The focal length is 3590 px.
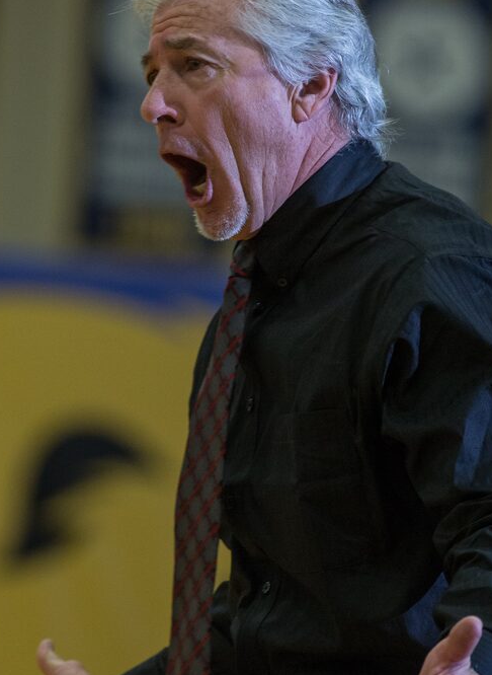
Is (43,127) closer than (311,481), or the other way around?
(311,481)

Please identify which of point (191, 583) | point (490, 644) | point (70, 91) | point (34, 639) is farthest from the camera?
point (70, 91)

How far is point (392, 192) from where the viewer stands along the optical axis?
3.91 m

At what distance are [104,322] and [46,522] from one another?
2.20 ft

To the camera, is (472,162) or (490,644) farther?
(472,162)

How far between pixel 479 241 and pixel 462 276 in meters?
0.12

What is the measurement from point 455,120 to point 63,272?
8.04 m

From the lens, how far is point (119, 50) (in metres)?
19.0

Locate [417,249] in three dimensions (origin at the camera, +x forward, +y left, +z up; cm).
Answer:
(364, -17, 9)

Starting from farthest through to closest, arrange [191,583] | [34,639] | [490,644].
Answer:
[34,639]
[191,583]
[490,644]

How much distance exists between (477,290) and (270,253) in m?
0.47

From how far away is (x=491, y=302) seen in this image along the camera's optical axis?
352 cm

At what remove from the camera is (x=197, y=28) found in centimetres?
400

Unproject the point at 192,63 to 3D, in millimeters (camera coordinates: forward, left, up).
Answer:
(4021, 60, 307)

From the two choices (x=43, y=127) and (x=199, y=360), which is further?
(x=43, y=127)

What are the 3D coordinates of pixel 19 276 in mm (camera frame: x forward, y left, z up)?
(11358, 717, 194)

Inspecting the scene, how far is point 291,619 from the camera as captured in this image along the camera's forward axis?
3.67 m

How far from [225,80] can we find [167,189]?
15.1 m

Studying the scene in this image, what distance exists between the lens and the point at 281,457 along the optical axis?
12.2ft

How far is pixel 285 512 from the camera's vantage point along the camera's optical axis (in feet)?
12.1

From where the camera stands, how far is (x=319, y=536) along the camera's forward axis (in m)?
3.62

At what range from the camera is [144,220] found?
19.0 meters

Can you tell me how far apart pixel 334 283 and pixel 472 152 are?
51.0ft
